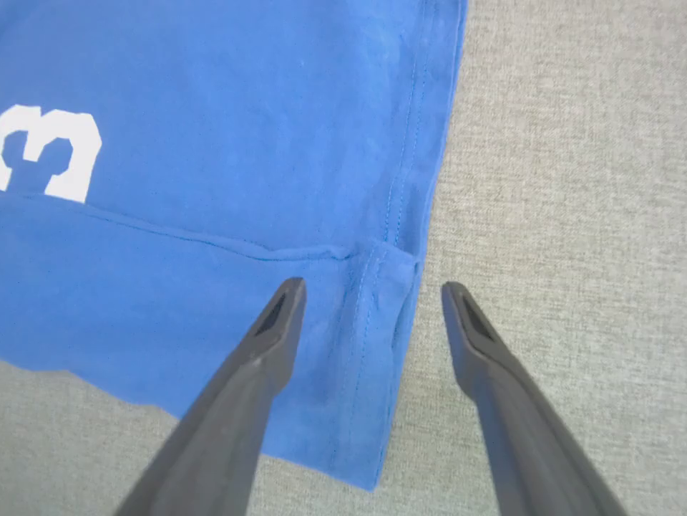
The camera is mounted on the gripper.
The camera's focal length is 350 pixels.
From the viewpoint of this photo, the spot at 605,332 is 12.7 centimeters away.
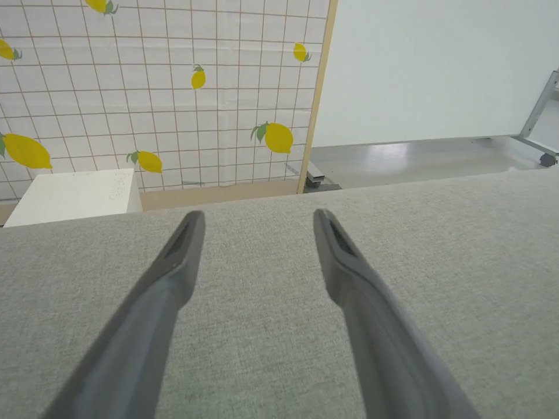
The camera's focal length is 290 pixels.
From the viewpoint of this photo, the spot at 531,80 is 123.6 centimeters away.
